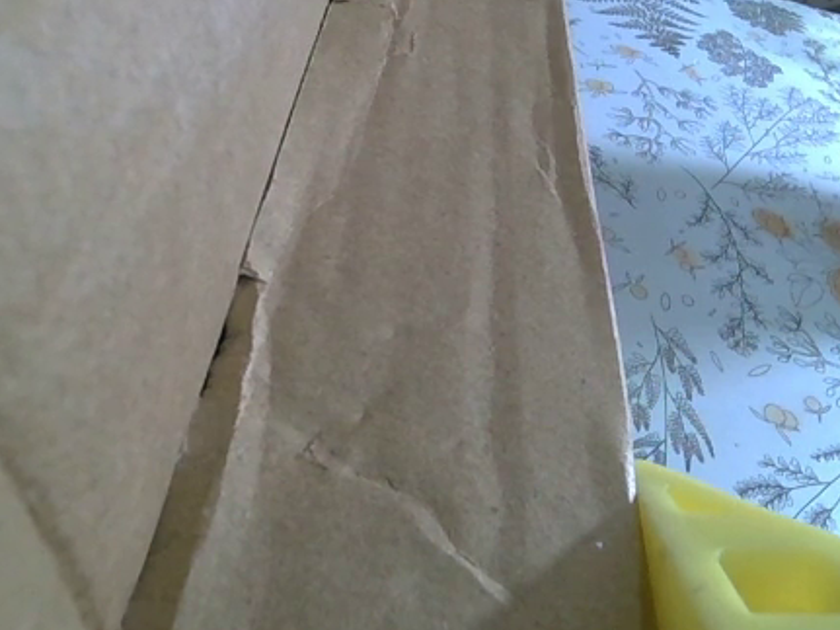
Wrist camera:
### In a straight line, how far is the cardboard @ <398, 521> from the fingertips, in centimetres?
The fingertips are 2.8 centimetres from the cardboard @ <398, 521>.

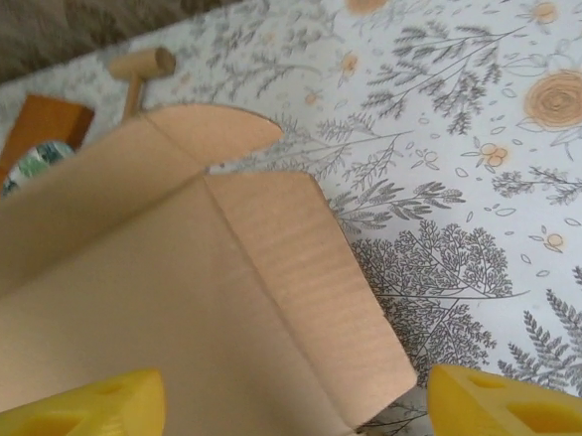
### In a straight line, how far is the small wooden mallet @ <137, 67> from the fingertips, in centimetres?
The fingertips are 40.9 centimetres from the small wooden mallet @ <137, 67>.

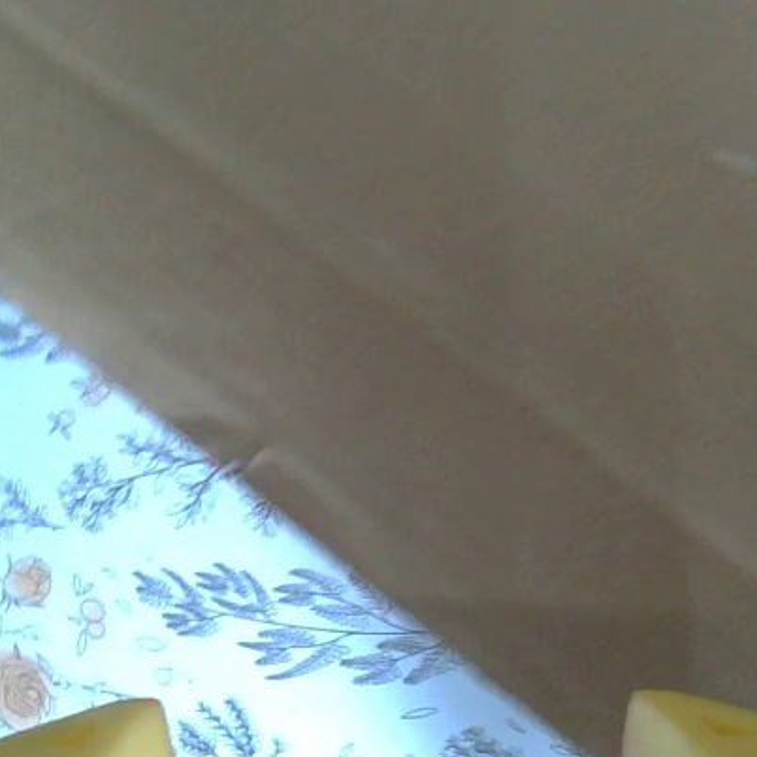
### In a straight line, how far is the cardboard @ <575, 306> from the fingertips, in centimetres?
The fingertips are 14.4 centimetres from the cardboard @ <575, 306>.

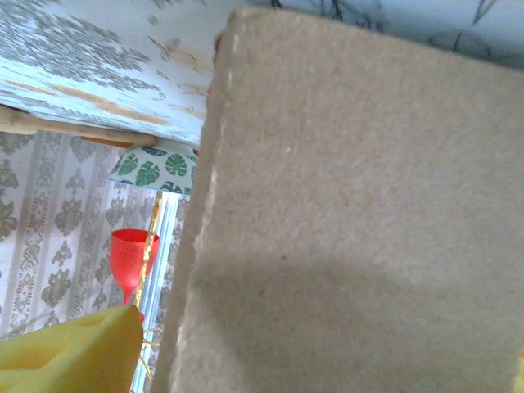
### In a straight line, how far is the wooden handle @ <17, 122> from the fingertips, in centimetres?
The fingertips are 38.0 centimetres from the wooden handle @ <17, 122>.

